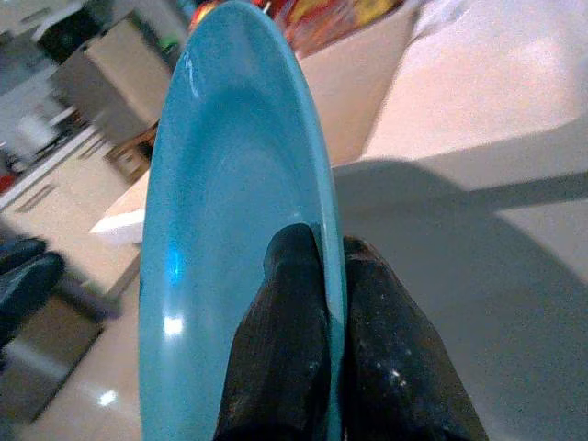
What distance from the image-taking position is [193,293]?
21.0 cm

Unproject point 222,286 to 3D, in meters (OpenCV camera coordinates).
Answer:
(-0.036, 0.035, 0.188)

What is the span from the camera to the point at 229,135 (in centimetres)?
17.1

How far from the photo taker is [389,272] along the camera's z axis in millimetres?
72

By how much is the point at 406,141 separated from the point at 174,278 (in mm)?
169

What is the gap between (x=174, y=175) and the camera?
217 mm

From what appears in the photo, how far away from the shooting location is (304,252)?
0.249 ft

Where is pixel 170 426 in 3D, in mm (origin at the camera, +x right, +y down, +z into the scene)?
(-64, 109, 193)

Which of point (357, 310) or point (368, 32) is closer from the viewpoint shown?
point (357, 310)

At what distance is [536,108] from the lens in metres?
0.189

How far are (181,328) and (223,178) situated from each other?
9.1cm

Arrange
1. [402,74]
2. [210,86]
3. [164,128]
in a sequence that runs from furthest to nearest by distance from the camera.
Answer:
[402,74] → [164,128] → [210,86]

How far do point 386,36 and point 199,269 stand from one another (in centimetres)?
36.4

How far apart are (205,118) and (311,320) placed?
14.7cm

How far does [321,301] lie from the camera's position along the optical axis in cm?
6.6

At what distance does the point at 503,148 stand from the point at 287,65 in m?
0.149

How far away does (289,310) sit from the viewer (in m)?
0.063

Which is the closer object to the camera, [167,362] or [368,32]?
[167,362]

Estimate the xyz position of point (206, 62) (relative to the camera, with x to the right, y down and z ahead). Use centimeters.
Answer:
(-3.8, -6.7, 16.2)

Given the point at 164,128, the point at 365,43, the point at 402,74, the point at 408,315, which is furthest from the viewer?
the point at 365,43

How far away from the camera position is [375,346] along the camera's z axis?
0.190 ft

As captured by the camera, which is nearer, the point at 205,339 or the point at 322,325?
the point at 322,325

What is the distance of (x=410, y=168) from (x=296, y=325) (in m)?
0.185
